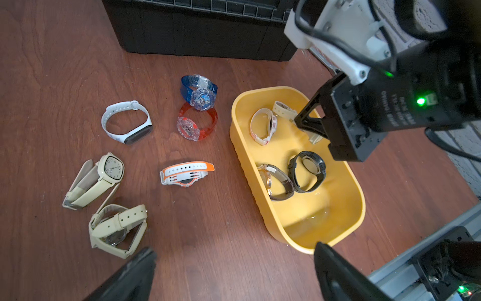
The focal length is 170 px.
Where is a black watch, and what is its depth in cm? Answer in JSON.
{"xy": [313, 162], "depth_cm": 30.2}
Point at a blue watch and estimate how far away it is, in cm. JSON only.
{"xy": [201, 98], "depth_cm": 27.6}
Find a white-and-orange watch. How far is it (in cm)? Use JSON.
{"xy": [183, 174], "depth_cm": 23.3}
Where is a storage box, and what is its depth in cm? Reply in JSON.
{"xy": [319, 215], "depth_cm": 29.2}
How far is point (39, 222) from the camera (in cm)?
19.8
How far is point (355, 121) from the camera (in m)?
0.153
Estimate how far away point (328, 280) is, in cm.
8.2
